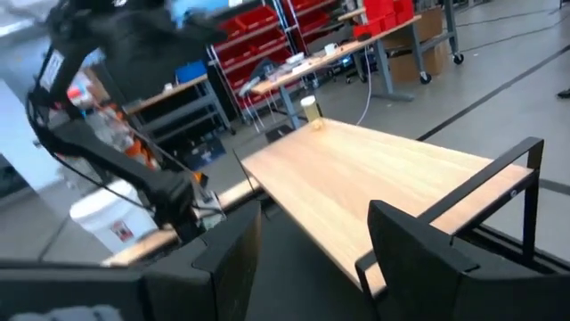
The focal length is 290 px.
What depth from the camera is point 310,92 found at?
469.9cm

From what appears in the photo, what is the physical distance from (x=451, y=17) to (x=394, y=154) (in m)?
3.656

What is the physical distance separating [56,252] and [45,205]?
233.9 cm

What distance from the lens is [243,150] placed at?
3.475 metres

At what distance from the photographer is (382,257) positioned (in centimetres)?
9.3

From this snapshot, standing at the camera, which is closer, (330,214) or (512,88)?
(330,214)

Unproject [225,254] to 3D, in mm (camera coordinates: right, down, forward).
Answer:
(-14, 21, 65)

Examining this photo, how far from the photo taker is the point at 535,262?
12.76 inches

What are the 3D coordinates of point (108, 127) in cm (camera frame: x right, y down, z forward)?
(-147.6, -28.4, 237.5)

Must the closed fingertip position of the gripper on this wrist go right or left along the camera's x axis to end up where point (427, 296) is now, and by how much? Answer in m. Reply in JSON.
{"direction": "right", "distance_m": 0.024}

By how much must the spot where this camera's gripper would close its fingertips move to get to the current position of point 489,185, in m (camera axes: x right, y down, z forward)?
(0.181, 0.003, 0.161)

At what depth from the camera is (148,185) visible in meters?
0.582

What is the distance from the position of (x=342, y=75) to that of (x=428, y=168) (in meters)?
4.798

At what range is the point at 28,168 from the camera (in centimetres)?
438.5

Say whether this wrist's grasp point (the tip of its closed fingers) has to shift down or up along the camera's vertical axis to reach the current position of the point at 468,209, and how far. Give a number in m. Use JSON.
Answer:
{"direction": "down", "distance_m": 0.023}

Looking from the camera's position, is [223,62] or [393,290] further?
[223,62]

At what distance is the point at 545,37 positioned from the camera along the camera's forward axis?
3062 mm

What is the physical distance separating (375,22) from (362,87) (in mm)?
1315

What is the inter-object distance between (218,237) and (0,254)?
16.281 ft

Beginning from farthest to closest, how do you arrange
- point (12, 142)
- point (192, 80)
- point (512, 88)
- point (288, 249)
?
point (12, 142) > point (192, 80) > point (512, 88) > point (288, 249)

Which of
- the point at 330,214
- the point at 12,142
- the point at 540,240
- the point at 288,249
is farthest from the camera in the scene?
the point at 12,142

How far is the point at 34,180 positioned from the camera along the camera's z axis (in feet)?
14.619

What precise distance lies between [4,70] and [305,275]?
214.25 inches

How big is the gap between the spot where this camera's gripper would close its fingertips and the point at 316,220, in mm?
222

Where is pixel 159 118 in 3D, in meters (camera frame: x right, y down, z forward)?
(-1.631, -0.569, 3.711)

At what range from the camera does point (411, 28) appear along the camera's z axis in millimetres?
3014

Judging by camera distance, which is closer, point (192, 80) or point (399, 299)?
point (399, 299)
